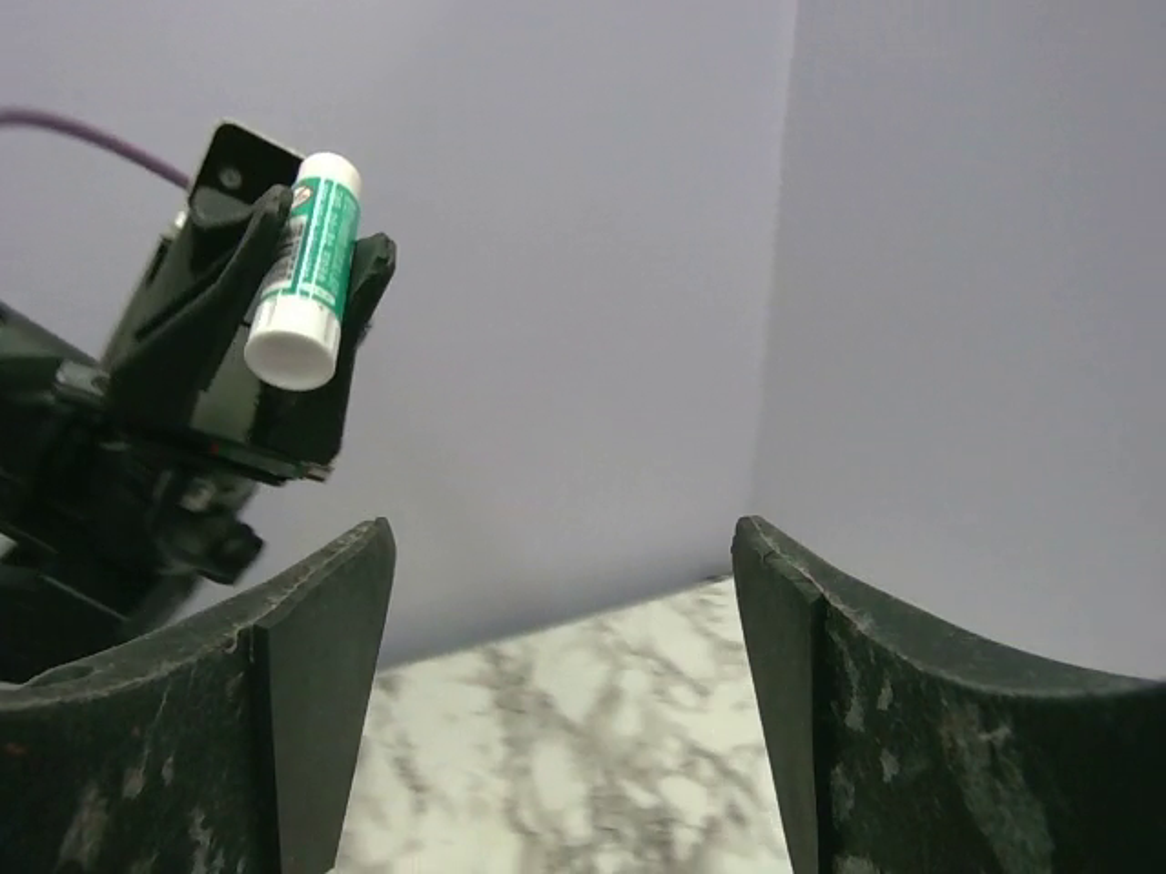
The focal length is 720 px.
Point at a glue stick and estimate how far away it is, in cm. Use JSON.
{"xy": [294, 341], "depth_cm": 16.0}
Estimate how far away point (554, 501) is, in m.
0.853
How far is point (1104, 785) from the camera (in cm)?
4.6
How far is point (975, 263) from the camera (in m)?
0.605
